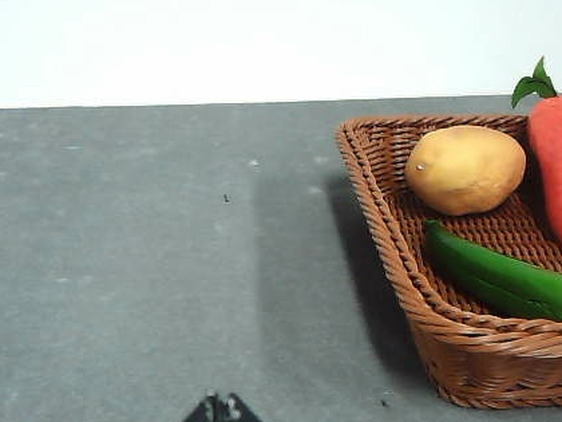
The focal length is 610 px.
where is the brown wicker basket at 483,358 relative to the red-orange carrot at 557,126 in camera left/right, up/down, forward/back terms? [cm]
12.8 cm left, 14.3 cm down, 17.8 cm back.
Getting the red-orange carrot to the yellow potato means moving it which way on screen, right or left?
Left.
Left or right: in which direction does the dark-green pepper need to move to be horizontally centred, with the camera kept still?
Left.
The yellow potato doesn't move, so does the brown wicker basket at 483,358 have to travel farther from the camera or closer to the camera to get to it?
Farther.
The brown wicker basket at 483,358 stays where it is. Does the yellow potato need to move up or down in the image to get there?
Down.
To reach the dark-green pepper, which vertical direction in the picture must the brown wicker basket at 483,358 travel?
Up.
